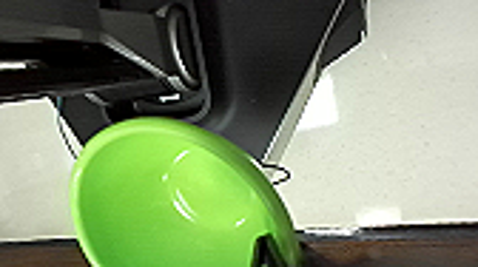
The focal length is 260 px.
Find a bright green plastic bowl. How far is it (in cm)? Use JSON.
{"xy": [174, 200], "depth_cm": 17.3}
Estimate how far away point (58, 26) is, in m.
0.222
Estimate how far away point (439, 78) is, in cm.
60.9
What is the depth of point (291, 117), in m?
0.430
